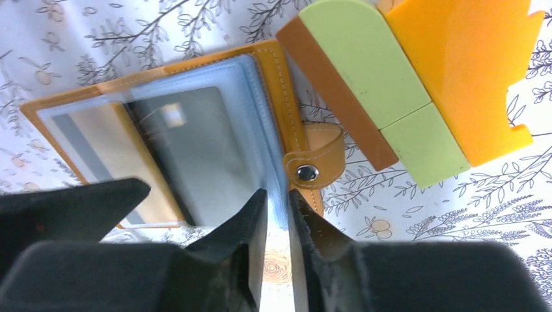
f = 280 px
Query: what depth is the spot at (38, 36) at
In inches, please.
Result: 5.6 inches
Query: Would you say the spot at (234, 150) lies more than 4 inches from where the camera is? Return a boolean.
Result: true
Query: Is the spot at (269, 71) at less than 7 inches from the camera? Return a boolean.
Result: true
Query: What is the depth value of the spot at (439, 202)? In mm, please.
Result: 150 millimeters
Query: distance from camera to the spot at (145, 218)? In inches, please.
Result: 7.9 inches
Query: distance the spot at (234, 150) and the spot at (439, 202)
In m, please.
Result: 0.112 meters
